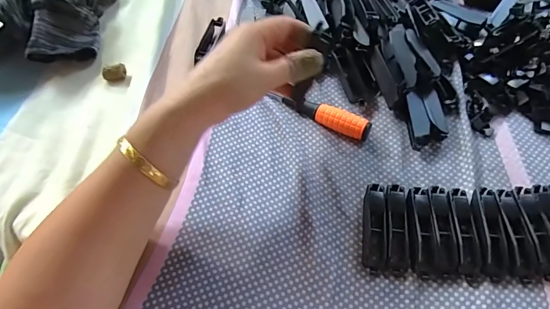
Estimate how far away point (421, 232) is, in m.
0.30
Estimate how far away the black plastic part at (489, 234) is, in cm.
30.1
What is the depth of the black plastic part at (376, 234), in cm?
30.8
